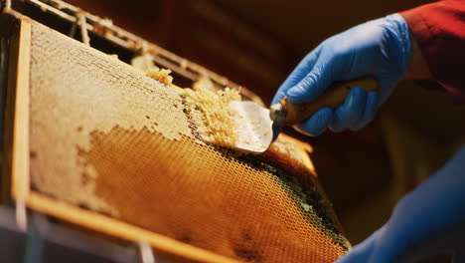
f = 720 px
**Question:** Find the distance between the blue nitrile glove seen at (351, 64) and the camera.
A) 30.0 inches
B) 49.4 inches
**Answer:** A

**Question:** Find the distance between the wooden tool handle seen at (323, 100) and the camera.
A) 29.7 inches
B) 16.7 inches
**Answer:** A

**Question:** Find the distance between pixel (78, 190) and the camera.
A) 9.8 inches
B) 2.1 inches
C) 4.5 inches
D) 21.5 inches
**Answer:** D

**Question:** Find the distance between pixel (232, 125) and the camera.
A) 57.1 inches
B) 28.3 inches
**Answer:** B

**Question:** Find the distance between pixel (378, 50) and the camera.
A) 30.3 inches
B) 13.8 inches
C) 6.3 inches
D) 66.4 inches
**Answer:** A

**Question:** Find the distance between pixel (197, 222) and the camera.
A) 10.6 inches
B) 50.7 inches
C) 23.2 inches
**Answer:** C

